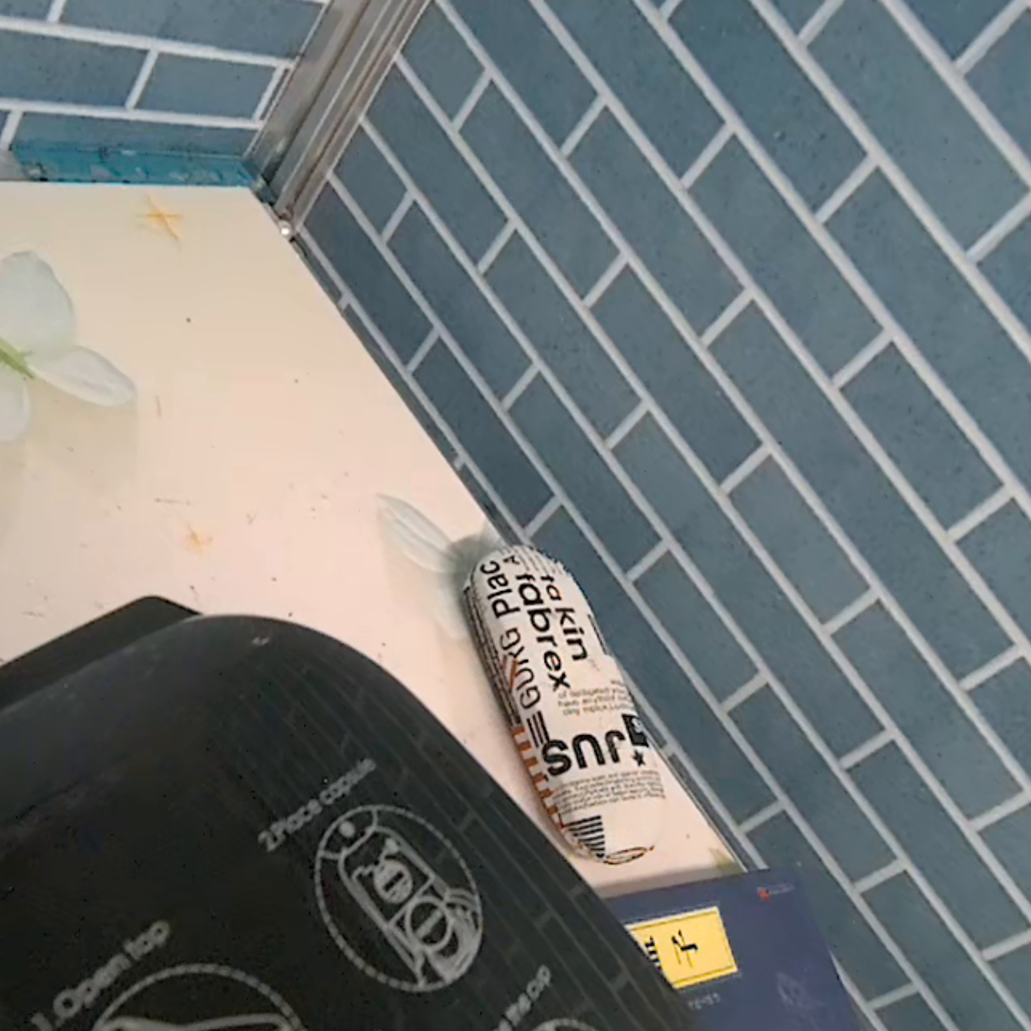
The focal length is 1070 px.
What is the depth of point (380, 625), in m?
0.495
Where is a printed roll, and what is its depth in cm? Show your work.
Location: (596, 764)
Endpoints: (504, 547), (636, 858)
Apparent size = sqrt((636 - 504)**2 + (858 - 547)**2) = 338 px
True size ~ 15.4 cm
Depth = focal length * true size / apparent size = 1070 * 15.4 / 338 = 48.8 cm
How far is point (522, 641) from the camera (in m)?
0.510
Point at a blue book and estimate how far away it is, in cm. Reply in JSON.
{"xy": [735, 943], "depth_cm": 52.7}
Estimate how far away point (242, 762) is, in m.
0.120
